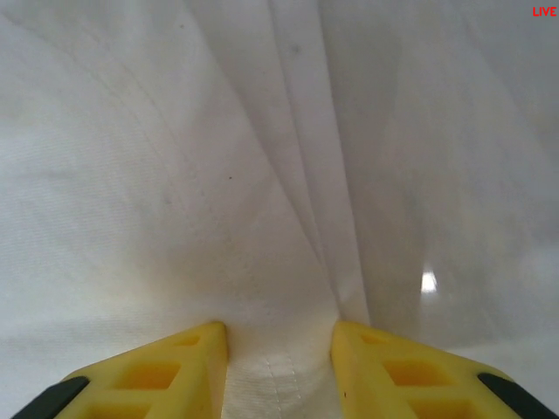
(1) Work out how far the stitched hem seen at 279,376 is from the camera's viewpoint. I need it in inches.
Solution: 3.7in
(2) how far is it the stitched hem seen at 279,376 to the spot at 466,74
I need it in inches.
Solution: 3.3in
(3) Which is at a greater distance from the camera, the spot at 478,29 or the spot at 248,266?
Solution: The spot at 248,266
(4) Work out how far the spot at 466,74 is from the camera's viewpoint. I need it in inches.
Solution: 2.6in
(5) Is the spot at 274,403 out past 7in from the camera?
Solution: No
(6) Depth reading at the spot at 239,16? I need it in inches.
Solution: 2.7in
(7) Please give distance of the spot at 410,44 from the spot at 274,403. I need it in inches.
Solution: 3.8in
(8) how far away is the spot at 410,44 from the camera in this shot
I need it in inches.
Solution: 2.6in
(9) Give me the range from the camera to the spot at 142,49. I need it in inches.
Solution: 2.9in
